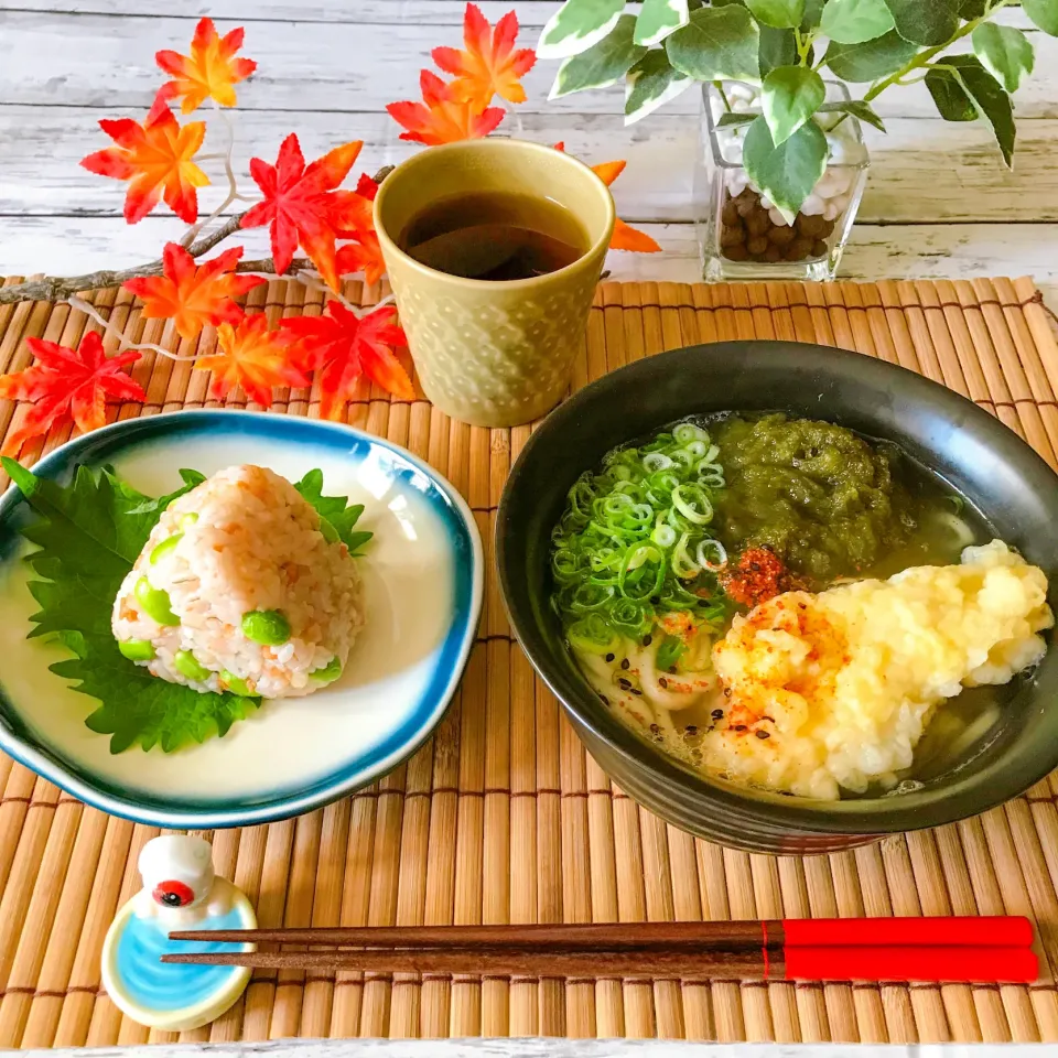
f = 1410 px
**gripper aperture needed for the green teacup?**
It's about 6.4 cm across.

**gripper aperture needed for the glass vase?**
It's about 6.1 cm across.

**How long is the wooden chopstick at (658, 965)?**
Best guess, 22.5 cm.

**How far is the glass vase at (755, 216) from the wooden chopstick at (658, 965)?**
They're about 27.3 cm apart.

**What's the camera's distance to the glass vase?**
It's 50.9 cm away.

